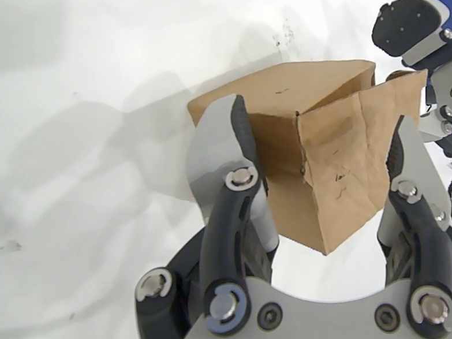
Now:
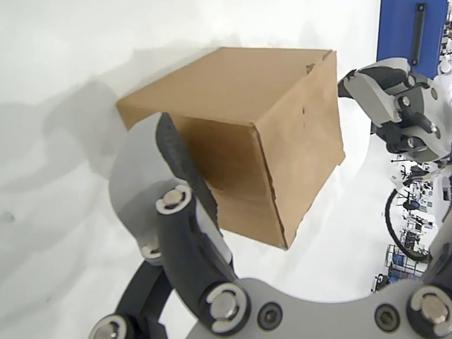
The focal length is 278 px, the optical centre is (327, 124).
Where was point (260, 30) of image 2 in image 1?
[271, 12]
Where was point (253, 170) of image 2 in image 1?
moved
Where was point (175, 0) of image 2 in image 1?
out of view
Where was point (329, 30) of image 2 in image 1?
out of view
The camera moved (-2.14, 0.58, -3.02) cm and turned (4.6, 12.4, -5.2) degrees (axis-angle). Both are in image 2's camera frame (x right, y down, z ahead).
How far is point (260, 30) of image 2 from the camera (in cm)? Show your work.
Match in image 1: (271, 12)
Lens distortion: small
With the camera's turn undone = (271, 12) rotated by (-4.6, -12.4, 5.2) degrees = (217, 23)
Parallax in x = 217 - 260 = -43 px
Pixels from centre = 217 - 327 = -110 px
Depth = (focal length × move right - pixels from centre × move ahead) / parallax = (278 × (-2.14) - (-110) × (-3.02)) / (-43) = (-594.92 - 332.2) / (-43) = -927.12 / (-43) = 21.6 cm
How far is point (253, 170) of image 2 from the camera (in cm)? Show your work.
Match in image 1: it moved, so can't triangulate
Estimated depth ≈ 12.0 cm
